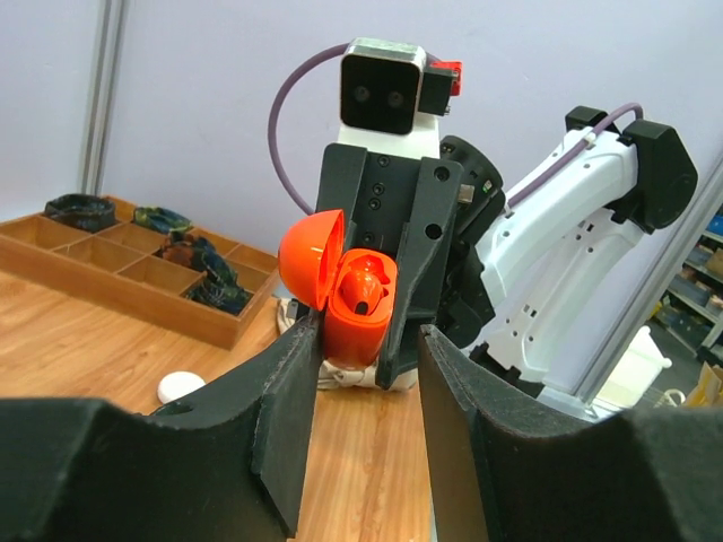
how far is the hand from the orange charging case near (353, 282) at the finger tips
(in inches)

0.8 in.

